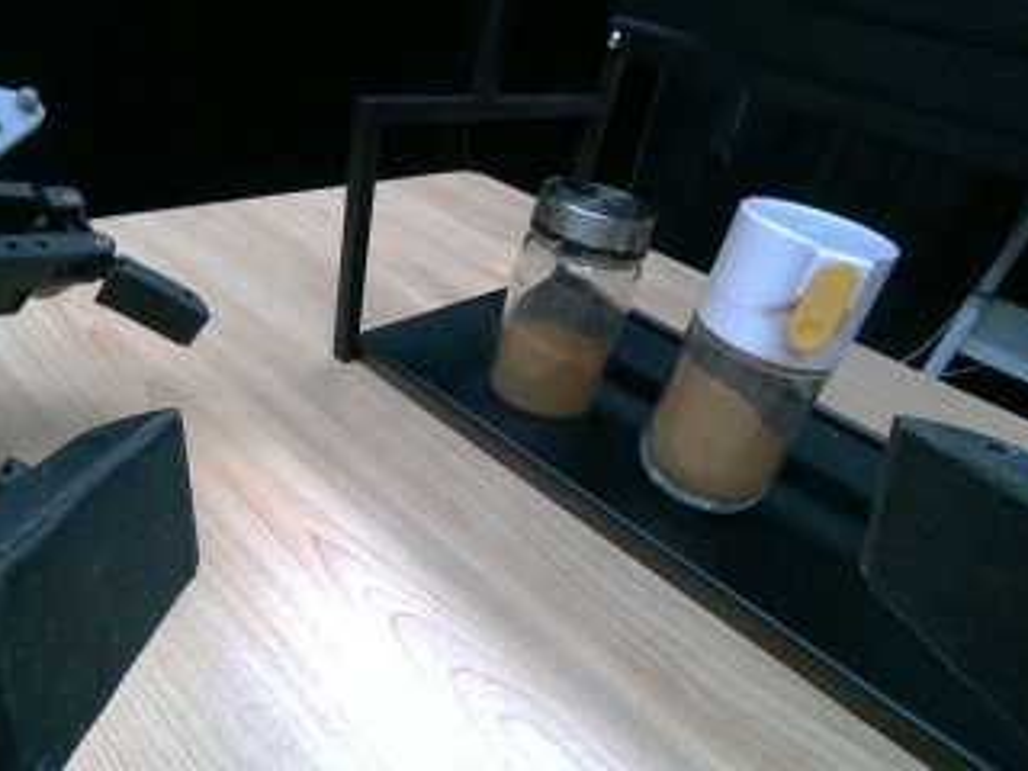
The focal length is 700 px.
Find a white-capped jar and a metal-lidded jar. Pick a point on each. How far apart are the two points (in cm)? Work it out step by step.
White-capped jar: at (762, 351), depth: about 24.3 cm
Metal-lidded jar: at (570, 300), depth: about 29.5 cm
Offset in the image plane: about 6.4 cm
Depth offset = 29.5 - 24.3 = 5.2 cm
Total distance = sqrt(offset in the image plane^2 + depth offset^2) = sqrt(6.4^2 + 5.2^2) = 8.2 cm
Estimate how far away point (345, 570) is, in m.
0.243
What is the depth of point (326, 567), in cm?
24.3
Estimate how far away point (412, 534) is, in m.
0.264
